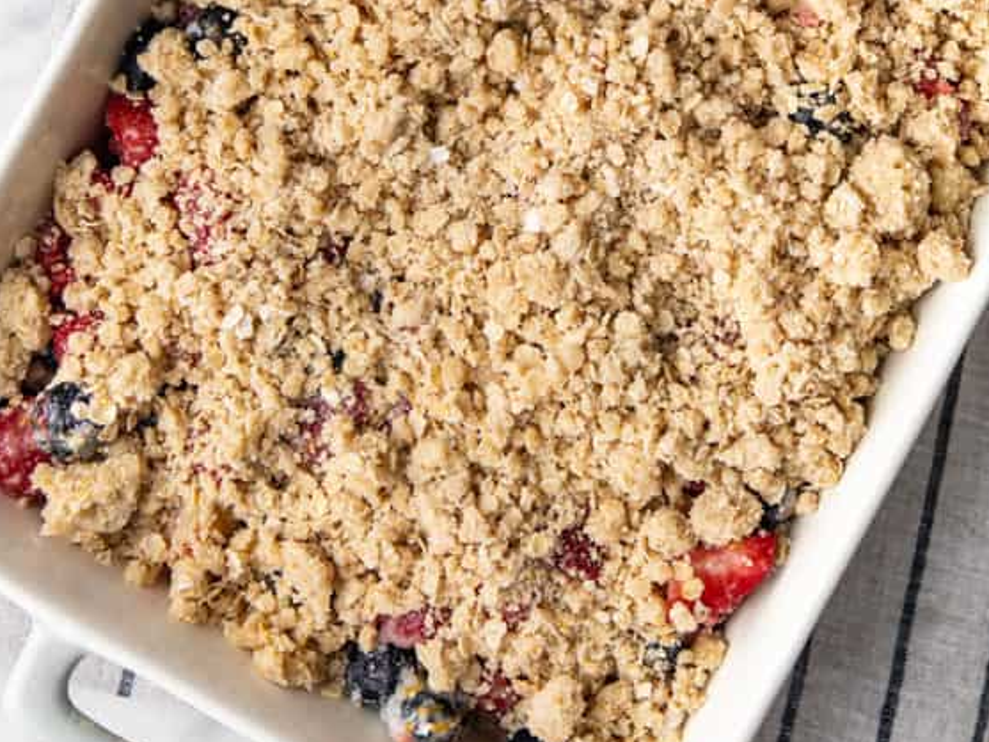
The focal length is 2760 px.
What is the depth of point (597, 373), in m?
0.749
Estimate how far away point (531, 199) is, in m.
0.755
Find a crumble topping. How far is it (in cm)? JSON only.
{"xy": [533, 151], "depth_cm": 75.5}
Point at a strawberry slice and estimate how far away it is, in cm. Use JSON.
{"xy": [725, 576], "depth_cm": 76.4}
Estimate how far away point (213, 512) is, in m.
0.761
